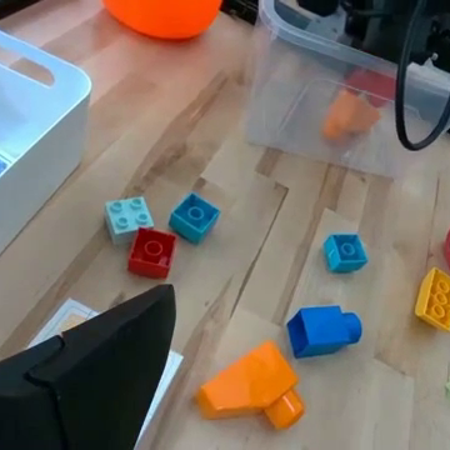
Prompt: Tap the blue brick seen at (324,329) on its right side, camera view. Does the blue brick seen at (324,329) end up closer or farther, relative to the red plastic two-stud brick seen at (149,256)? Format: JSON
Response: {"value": "closer"}

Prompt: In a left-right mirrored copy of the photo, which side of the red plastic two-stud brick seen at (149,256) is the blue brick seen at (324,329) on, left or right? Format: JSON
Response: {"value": "left"}

